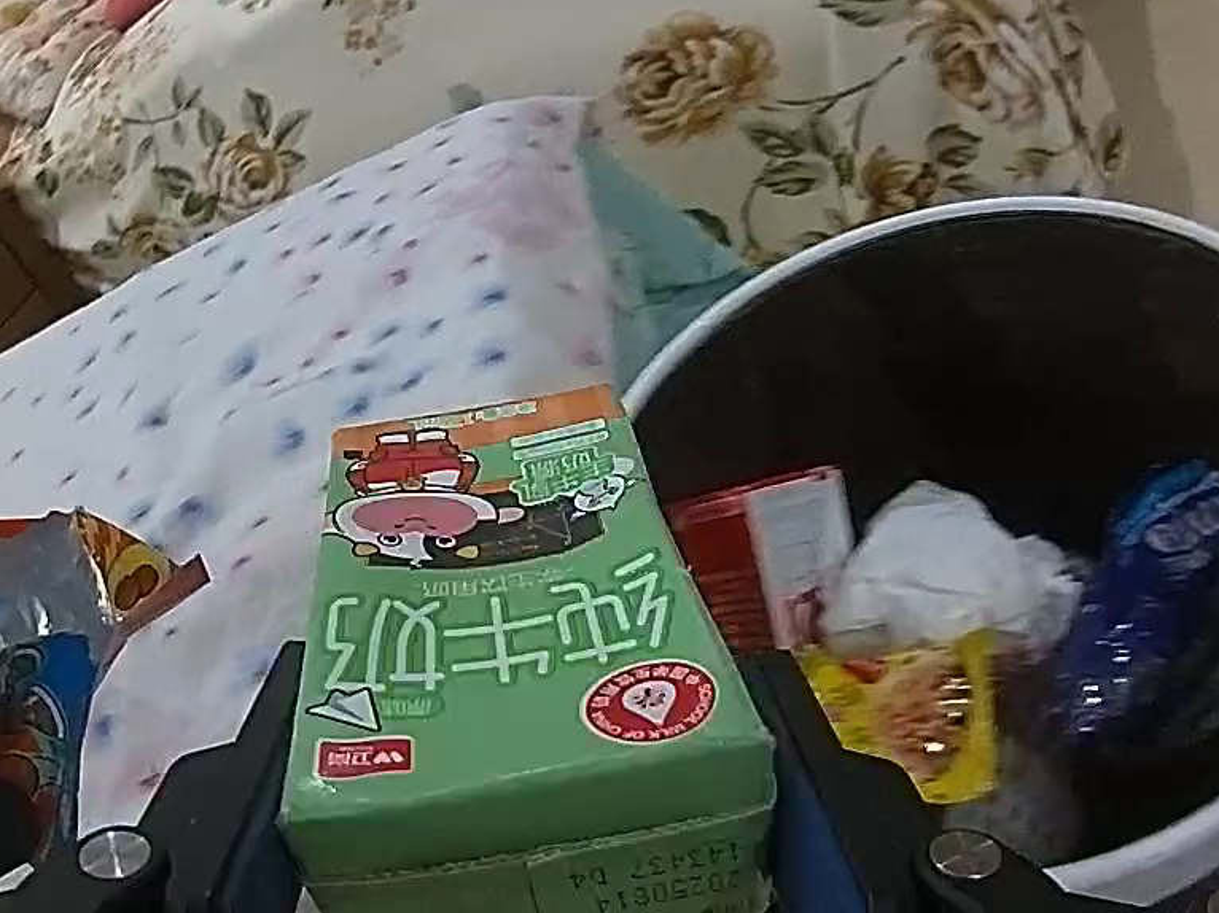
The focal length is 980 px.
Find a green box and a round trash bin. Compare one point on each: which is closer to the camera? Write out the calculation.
Green box: pixel (530, 754), depth ~ 8.8 cm
Round trash bin: pixel (1017, 352), depth ~ 27.2 cm
Depths: 8.8 < 27.2
Answer: green box
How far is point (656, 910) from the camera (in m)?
0.095
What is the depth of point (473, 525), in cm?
12.5
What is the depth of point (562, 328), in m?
0.301
